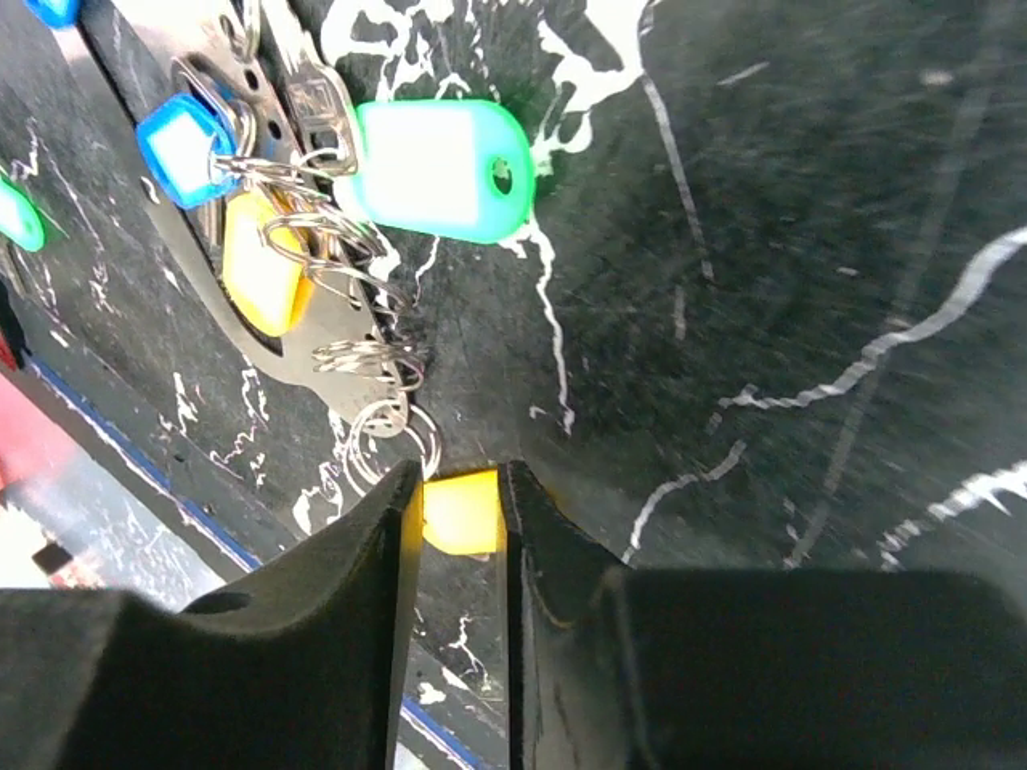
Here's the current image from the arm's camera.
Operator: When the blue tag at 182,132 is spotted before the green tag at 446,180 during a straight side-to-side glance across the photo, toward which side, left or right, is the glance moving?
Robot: Right.
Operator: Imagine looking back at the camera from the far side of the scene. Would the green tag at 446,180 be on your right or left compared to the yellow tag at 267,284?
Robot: Left.
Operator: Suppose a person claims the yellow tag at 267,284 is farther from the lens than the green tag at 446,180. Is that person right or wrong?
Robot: Right.
